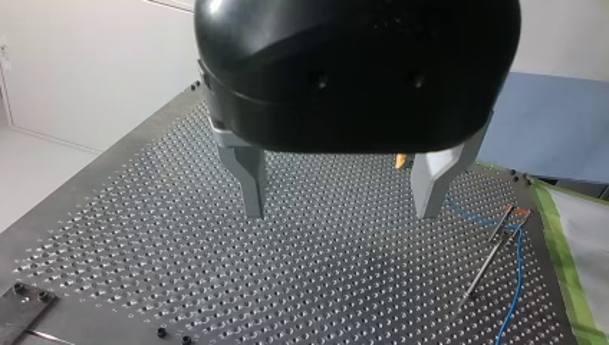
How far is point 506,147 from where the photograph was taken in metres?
1.087

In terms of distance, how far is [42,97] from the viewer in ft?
5.750

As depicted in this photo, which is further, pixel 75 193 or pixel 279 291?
pixel 75 193

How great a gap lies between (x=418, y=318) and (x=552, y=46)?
1.073 meters

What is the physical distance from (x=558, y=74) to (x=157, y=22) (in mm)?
1280

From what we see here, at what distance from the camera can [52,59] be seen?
1.647 meters

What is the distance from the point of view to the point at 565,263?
2.506ft

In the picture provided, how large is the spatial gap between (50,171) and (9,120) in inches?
14.77

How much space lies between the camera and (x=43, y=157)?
5.873ft

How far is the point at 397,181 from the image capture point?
87.4 cm

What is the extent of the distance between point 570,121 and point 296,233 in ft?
2.799

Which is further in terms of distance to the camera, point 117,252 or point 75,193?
point 75,193

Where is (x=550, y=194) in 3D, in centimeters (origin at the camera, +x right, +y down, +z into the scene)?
(53.4, 1.9, 96.9)

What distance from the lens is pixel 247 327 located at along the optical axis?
528 millimetres

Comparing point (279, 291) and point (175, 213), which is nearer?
point (279, 291)

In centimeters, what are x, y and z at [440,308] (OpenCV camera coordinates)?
(18.4, 17.2, 61.6)

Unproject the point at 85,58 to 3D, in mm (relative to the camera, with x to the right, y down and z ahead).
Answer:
(-821, -469, 1607)

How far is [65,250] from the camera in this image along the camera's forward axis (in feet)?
1.846

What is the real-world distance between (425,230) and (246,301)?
1.166 feet

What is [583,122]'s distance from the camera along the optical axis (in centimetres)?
111.8

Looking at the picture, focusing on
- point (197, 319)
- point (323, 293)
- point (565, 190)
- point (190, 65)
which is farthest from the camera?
point (190, 65)

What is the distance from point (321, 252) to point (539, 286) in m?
0.357

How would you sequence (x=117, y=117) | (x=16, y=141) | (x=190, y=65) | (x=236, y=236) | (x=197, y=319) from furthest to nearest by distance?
(x=16, y=141), (x=117, y=117), (x=190, y=65), (x=236, y=236), (x=197, y=319)
